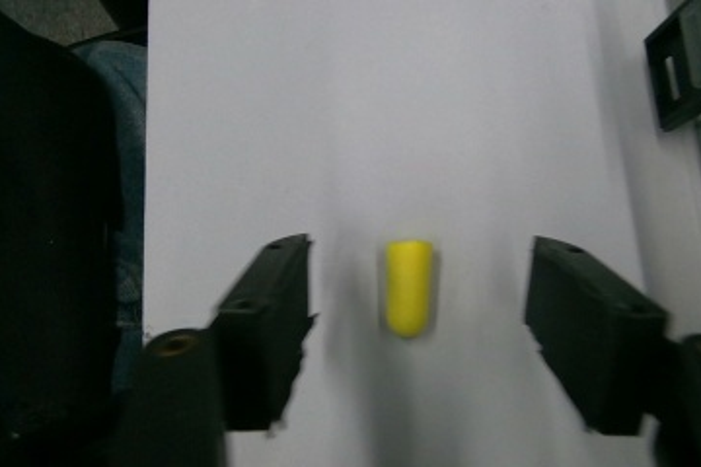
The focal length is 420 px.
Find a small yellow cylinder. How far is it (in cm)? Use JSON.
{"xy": [409, 287], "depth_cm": 10.9}
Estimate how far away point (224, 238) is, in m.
0.13
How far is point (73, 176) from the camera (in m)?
0.18
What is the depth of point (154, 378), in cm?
5.7
